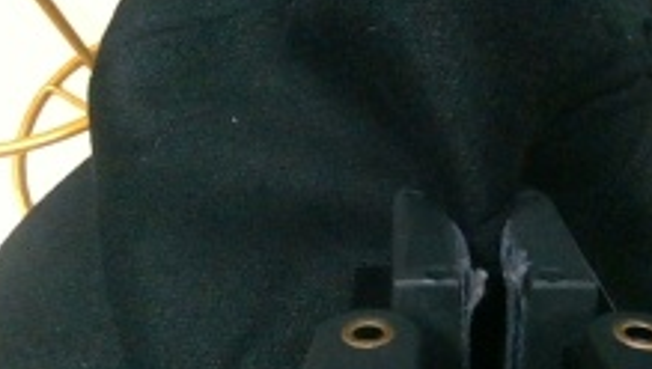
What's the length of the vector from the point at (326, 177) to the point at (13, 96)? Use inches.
13.8 inches

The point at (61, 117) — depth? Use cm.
40.5 centimeters

